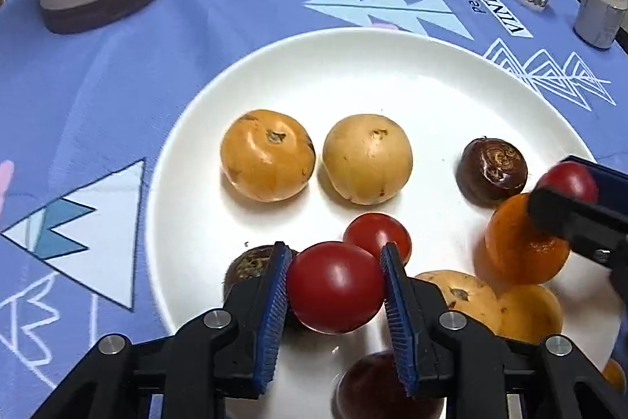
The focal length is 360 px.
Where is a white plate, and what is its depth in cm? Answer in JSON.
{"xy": [394, 67], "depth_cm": 23.8}
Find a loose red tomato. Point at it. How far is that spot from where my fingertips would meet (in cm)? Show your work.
Where the fingertips would meet: pixel (335, 255), depth ≈ 13.1 cm
Loose red tomato: pixel (376, 236), depth ≈ 14.7 cm
Forward = object depth - fingertip depth = 14.7 - 13.1 = 1.6 cm
Right of the fingertips ≈ 1.7 cm
Down from the fingertips ≈ -0.4 cm
Total distance = √(forward² + right² + down²) = √(1.6² + 1.7² + (-0.4)²) = 2.4 cm
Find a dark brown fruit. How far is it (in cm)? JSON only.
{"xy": [495, 171], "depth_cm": 18.2}
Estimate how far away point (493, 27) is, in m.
0.34
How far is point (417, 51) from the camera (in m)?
0.24
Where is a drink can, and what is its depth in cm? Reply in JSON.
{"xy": [601, 13], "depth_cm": 33.6}
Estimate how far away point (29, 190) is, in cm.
16.7
